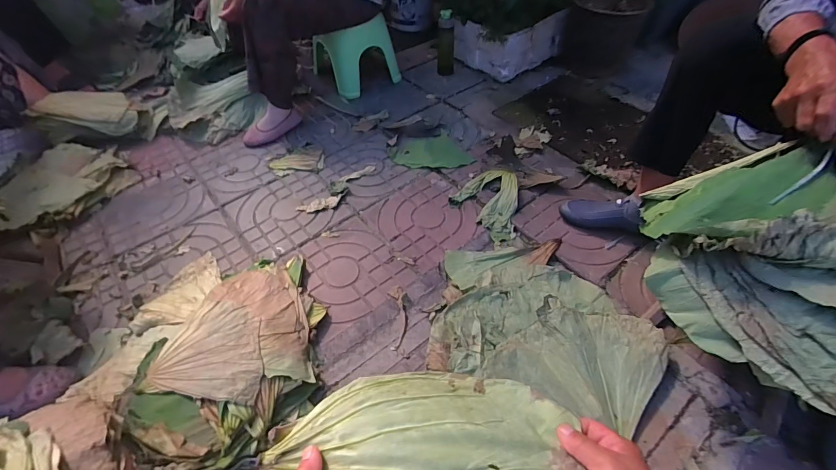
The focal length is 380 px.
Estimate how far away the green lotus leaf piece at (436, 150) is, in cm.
131.9
